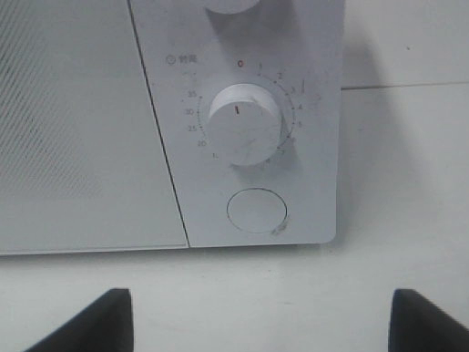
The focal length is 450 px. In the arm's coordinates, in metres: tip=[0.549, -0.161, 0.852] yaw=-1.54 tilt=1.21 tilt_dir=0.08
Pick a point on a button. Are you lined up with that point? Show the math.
Button: at (256, 211)
Where the gripper would land if it went straight down: below the image
Offset right in the image ≈ -0.011 m
Offset up in the image ≈ 0.127 m
Image right, in the arm's axes = (cos(yaw), sin(yaw)) = (cos(-1.54), sin(-1.54)) = (0.031, -1.000)
Image up, in the arm's axes = (-sin(yaw), cos(yaw)) = (1.000, 0.031)
Move = offset right × image right + offset up × image up = -0.011 × (0.031, -1.000) + 0.127 × (1.000, 0.031) = (0.127, 0.015) m
New position = tip + move = (0.549, -0.161) + (0.127, 0.015) = (0.676, -0.146) m
Distance to move = √(0.127² + 0.015²) = 0.128 m
Lined up (within 0.02 m)? 0.128 ≥ 0.02, so no
